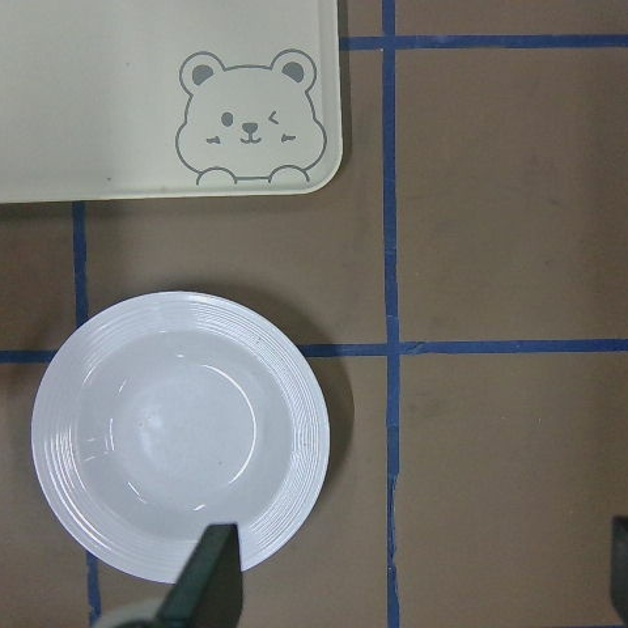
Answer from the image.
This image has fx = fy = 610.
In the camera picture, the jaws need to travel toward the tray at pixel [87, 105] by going up.
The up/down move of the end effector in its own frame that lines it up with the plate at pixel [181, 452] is 8.8 centimeters down.
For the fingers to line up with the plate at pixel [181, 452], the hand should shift 16.9 centimeters to the left.
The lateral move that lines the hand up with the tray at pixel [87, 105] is 23.7 centimeters to the left.
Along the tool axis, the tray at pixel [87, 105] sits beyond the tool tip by 33.0 centimeters.
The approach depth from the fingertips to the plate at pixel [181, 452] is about 31.7 centimeters.
